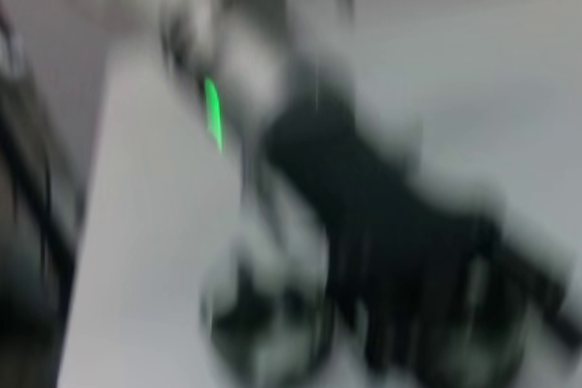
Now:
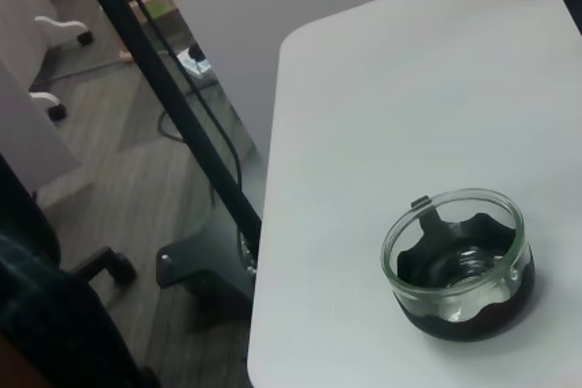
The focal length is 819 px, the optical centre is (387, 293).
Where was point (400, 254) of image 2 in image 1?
[215, 309]
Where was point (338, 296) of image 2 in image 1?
[151, 340]
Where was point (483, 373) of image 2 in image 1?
out of view
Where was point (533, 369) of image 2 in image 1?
out of view
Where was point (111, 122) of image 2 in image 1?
out of view
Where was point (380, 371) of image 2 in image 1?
out of view
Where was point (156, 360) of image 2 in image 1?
out of view
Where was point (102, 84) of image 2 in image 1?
out of view
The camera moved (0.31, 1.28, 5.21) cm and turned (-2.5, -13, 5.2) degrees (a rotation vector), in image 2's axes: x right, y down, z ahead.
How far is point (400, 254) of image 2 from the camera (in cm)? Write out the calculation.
In image 1: (215, 309)
Lens distortion: small
Corrected for the turn = (215, 309) rotated by (2.5, 13, -5.2) degrees = (404, 280)
Shift in y = 280 − 254 = 26 px
Pixels from centre = 280 − 293 = -13 px
Depth = (focal length × move down − pixels from centre × move ahead) / shift = (819 × 1.28 − (-13) × 5.21) / 26 = (1048.32 − (-67.73)) / 26 = 1116.05 / 26 = 42.9 cm
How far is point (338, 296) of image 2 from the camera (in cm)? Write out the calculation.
In image 1: (151, 340)
Lens distortion: small
Corrected for the turn = (151, 340) rotated by (2.5, 13, -5.2) degrees = (346, 315)
Shift in y = 315 − 296 = 19 px
Pixels from centre = 315 − 293 = 22 px
Depth = (focal length × move down − pixels from centre × move ahead) / shift = (819 × 1.28 − 22 × 5.21) / 19 = (1048.32 − 114.62) / 19 = 933.7 / 19 = 49.1 cm
